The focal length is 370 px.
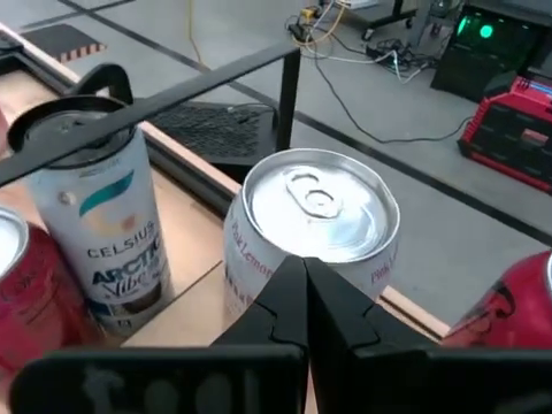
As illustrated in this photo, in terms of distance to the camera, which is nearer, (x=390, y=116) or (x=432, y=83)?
(x=390, y=116)

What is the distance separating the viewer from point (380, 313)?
7.1cm

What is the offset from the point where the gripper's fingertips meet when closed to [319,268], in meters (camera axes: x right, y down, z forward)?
(0.003, -0.004, -0.014)

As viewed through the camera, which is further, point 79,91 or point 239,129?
point 239,129

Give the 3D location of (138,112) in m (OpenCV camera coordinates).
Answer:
(-0.051, -0.035, 0.136)

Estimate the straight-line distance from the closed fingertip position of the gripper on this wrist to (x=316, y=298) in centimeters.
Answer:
2.8

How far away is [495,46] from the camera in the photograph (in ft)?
6.81

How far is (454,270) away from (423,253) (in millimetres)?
121

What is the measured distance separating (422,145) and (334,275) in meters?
1.98

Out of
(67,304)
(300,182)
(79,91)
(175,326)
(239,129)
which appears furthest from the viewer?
(239,129)

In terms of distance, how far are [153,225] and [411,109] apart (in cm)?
216.9

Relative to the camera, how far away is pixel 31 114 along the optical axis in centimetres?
17.1

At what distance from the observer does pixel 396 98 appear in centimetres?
219.9

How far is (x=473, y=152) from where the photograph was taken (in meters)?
1.81

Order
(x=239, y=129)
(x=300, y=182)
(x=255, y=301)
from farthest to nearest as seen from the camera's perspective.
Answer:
(x=239, y=129), (x=300, y=182), (x=255, y=301)

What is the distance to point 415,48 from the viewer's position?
8.403 feet

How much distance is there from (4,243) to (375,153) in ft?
5.88

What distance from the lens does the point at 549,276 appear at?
0.376 ft

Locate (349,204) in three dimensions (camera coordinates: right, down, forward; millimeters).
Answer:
(27, -1, 140)

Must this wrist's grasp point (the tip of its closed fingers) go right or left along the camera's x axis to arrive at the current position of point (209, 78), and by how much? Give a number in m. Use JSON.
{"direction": "left", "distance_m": 0.037}

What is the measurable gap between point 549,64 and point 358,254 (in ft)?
9.10

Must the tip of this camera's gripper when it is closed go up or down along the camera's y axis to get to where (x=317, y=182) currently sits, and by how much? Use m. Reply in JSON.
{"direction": "up", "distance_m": 0.029}

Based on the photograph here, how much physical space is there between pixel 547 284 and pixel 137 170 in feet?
0.54

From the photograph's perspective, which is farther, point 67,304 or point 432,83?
point 432,83

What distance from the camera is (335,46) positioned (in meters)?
2.62

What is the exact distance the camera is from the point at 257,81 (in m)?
2.21

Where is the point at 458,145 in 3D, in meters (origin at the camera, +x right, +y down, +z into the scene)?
(0.907, -0.306, 1.875)
